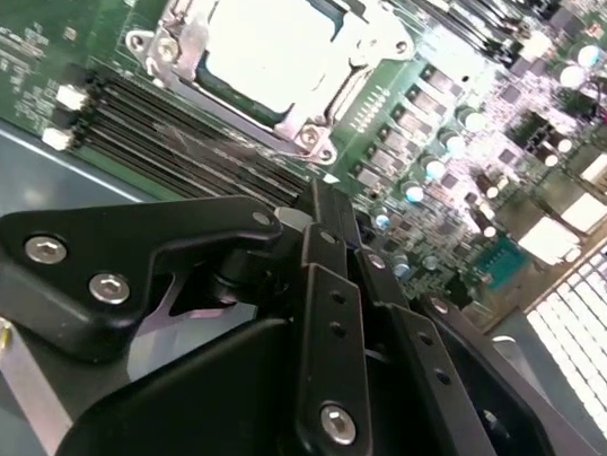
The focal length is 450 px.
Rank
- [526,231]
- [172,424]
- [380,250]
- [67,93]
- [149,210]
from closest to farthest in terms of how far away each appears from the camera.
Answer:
[172,424] → [149,210] → [67,93] → [526,231] → [380,250]

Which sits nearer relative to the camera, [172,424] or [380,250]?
[172,424]

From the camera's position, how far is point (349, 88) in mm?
194

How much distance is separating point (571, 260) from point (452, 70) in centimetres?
10.2

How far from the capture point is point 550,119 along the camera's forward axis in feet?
0.67

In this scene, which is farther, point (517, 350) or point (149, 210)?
point (517, 350)

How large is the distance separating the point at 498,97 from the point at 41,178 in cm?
20.7

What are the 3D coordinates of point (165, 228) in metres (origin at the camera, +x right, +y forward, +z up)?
(-0.029, 0.093, 0.000)

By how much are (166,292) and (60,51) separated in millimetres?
147

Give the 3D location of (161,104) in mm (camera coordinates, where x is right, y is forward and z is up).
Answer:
(-63, 197, 55)

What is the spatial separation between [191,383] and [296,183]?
0.517 feet

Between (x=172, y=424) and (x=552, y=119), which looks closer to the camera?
(x=172, y=424)

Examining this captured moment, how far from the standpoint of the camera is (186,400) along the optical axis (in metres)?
0.07

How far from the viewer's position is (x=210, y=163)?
21.1 cm

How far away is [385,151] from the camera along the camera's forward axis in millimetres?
209

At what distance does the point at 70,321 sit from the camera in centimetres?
6.7

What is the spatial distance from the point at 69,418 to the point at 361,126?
17.1 centimetres

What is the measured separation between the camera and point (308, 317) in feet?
0.28

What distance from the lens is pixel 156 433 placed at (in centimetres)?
5.8

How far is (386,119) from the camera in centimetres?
20.4

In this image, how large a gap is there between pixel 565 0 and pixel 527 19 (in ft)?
0.04

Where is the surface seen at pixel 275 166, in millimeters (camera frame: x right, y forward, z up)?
(-13, 214, 29)

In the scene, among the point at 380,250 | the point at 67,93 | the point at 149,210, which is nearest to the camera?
the point at 149,210
